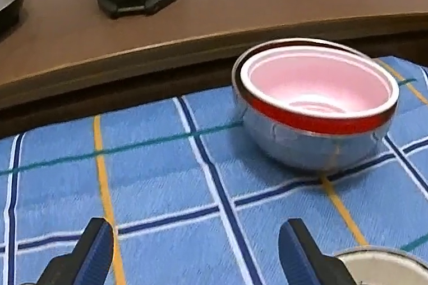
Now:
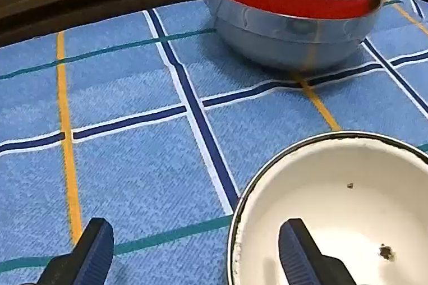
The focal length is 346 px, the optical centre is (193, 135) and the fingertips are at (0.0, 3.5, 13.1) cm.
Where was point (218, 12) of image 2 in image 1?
[245, 115]
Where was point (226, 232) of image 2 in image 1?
out of view
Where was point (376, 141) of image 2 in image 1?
[382, 253]
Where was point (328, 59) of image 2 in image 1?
[348, 161]
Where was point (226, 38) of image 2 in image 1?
[254, 138]
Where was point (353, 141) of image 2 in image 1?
[364, 254]
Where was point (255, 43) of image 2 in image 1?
[281, 149]
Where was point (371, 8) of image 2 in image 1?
[387, 118]
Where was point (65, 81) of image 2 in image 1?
[106, 174]
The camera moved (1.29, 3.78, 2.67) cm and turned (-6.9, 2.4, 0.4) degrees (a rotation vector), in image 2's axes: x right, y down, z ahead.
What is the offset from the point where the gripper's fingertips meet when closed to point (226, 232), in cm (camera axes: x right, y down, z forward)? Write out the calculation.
In image 1: out of view, so can't triangulate
Estimated depth ≈ 16.1 cm
Right of the camera = (x − centre x) × depth ÷ focal length = (226 − 193) × 16.1 ÷ 346 = 1.5 cm
Down from the camera = (y − centre y) × depth ÷ focal length = (232 − 135) × 16.1 ÷ 346 = 4.5 cm
Offset = (right, down, depth) − fingertips = (1.5, 4.5, 16.1) − (0.0, 3.5, 13.1) = (1.5, 1.0, 3.0) cm
Is that point where the fingertips would close? no
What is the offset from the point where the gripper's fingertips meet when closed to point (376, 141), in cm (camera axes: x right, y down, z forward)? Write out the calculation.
In image 1: (382, 253)
Lens distortion: too large to triangulate
Estimated depth ≈ 13.1 cm
Right of the camera ≈ 7.7 cm
Down from the camera ≈ 0.2 cm
Offset = (right, down, depth) − fingertips = (7.7, 0.2, 13.1) − (0.0, 3.5, 13.1) = (7.7, -3.3, 0.0) cm
Is that point where the fingertips would close? no
